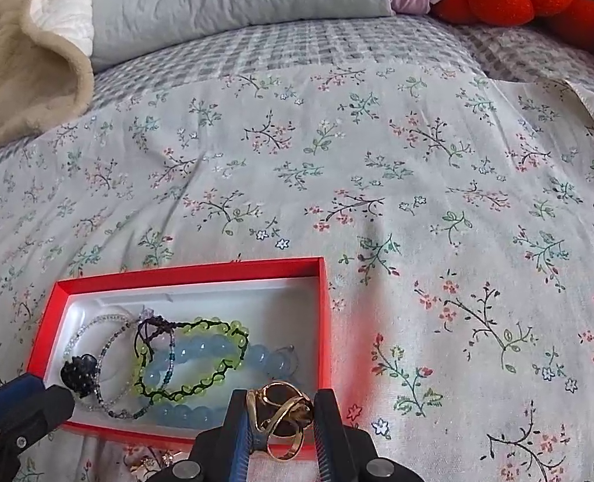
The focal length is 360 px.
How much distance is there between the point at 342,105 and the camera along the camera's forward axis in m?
0.362

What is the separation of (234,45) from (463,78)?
1.213 feet

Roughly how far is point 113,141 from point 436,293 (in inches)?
16.70

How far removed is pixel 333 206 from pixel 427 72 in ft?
0.745

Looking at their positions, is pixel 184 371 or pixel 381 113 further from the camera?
pixel 381 113

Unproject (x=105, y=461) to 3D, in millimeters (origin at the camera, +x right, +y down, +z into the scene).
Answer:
(-127, 138, 176)

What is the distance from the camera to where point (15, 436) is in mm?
98

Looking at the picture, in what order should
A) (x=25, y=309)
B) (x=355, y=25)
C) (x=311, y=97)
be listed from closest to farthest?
(x=25, y=309) → (x=311, y=97) → (x=355, y=25)

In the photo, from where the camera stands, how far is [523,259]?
216 mm

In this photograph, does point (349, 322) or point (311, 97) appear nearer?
point (349, 322)

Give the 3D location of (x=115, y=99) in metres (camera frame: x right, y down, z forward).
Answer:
(-0.264, -0.225, 0.459)

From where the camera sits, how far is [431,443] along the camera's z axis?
15.6cm

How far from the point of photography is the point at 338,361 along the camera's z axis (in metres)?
0.197

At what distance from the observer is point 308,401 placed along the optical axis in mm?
111

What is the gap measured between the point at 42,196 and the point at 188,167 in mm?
270

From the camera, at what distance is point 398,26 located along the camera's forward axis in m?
0.518

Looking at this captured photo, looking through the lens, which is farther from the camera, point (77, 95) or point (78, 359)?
point (77, 95)

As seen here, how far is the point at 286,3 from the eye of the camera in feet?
1.796

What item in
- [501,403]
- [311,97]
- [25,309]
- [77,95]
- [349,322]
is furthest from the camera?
[77,95]

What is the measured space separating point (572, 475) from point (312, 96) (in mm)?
400

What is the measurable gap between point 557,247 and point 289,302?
0.665ft

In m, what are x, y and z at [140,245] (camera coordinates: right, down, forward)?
(-0.135, 0.000, 0.289)

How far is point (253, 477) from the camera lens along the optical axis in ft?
0.527
